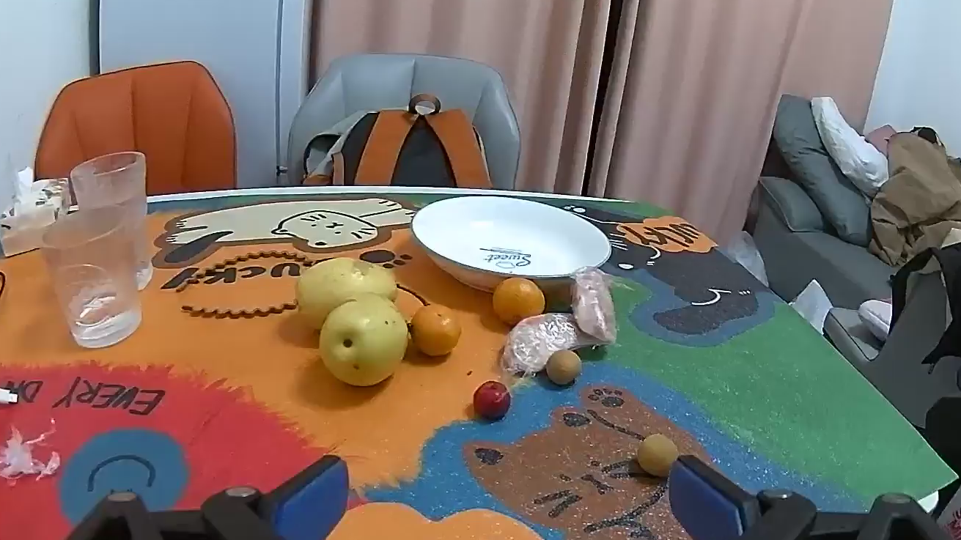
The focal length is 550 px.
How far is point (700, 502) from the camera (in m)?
0.12
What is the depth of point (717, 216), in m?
2.23
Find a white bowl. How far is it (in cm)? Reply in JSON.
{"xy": [486, 239], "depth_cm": 60.9}
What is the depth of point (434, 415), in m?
0.37
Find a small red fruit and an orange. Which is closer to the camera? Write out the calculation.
Small red fruit: at (490, 401), depth ≈ 36.7 cm
Orange: at (518, 298), depth ≈ 45.8 cm
Compare the depths: 36.7 < 45.8
Answer: small red fruit
